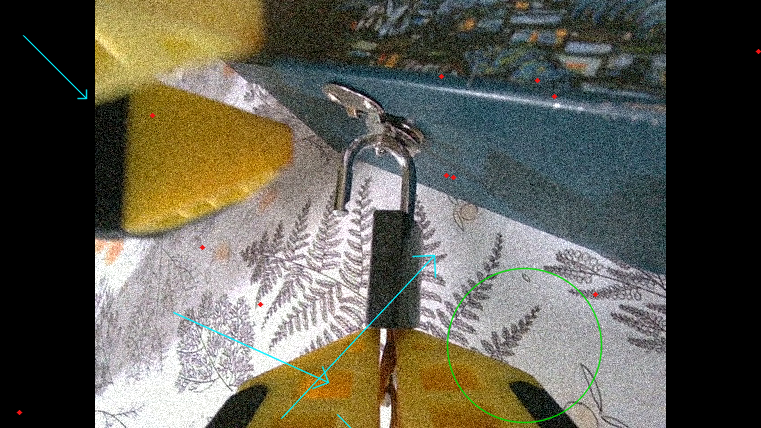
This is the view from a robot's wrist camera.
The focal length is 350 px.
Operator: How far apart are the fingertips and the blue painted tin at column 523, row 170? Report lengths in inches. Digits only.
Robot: 2.3
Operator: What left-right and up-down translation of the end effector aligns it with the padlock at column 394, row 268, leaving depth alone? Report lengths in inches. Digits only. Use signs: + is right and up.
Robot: 0.1, 0.9
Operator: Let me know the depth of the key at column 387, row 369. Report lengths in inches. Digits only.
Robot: 3.3
